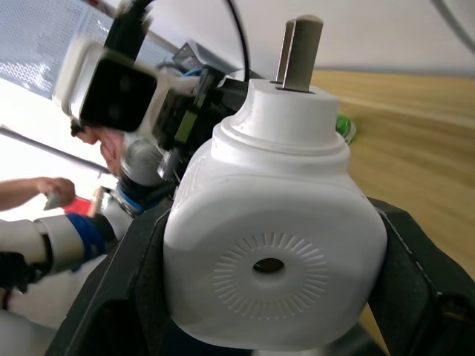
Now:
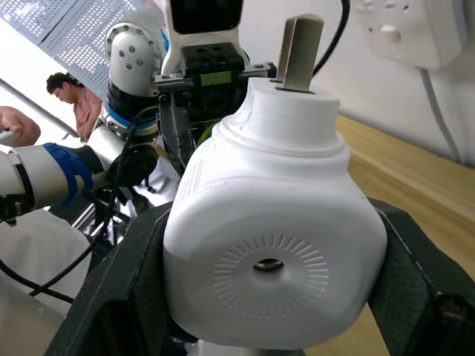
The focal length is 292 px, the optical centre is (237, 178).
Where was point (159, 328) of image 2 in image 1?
on the gripper
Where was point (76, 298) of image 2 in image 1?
on the gripper
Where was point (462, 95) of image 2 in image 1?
out of view
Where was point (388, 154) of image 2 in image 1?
[413, 96]
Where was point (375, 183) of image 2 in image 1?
[406, 131]
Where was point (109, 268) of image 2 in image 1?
on the gripper
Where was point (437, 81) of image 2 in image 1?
out of view
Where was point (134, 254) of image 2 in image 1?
on the gripper
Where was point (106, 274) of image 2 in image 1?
on the gripper
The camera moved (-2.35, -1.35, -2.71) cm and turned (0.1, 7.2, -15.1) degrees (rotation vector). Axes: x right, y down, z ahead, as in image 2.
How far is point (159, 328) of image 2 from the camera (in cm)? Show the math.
Match in image 1: it moves with the camera, so can't triangulate
Depth ~ 7.3 cm
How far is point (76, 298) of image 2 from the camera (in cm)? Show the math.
Match in image 1: it moves with the camera, so can't triangulate
Depth ~ 5.9 cm
